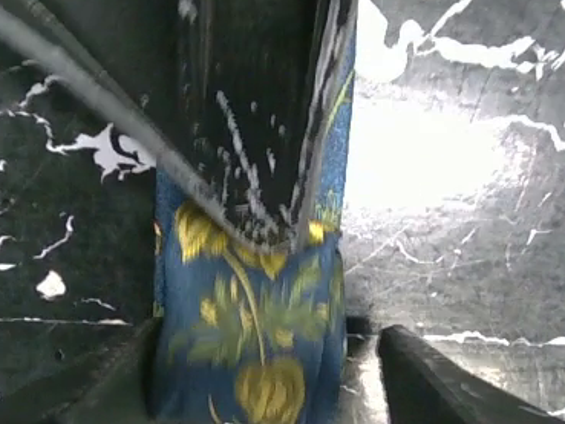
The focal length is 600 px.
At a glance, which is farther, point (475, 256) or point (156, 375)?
point (475, 256)

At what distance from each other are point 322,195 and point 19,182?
0.074 m

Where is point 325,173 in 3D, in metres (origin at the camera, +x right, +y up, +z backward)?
(0.009, 0.008, -0.129)

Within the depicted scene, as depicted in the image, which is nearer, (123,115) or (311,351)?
(123,115)

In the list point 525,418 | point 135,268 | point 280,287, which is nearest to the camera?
point 525,418

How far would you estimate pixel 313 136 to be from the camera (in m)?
0.108

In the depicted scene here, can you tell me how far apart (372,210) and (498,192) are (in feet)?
0.116

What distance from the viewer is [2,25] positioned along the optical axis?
9.1 centimetres

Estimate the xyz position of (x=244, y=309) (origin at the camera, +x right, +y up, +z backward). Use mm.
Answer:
(-8, -21, -126)

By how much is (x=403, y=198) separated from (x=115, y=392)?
0.290ft

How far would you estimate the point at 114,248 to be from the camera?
0.487 feet

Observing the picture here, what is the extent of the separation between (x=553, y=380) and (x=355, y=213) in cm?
7.6

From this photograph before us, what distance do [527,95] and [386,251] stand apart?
0.185ft

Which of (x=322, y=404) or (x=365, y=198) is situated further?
(x=365, y=198)

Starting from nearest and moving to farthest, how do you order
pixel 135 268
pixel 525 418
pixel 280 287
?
pixel 525 418
pixel 280 287
pixel 135 268

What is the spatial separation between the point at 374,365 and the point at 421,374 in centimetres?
4.9

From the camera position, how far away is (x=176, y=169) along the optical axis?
113 millimetres

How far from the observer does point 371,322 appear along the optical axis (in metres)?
0.159

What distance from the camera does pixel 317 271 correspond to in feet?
0.416

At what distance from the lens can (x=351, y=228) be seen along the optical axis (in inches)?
6.20

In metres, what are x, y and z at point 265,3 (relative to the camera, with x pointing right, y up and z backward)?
(-0.003, 0.032, -0.094)

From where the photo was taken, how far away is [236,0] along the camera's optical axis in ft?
0.307

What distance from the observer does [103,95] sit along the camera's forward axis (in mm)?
102
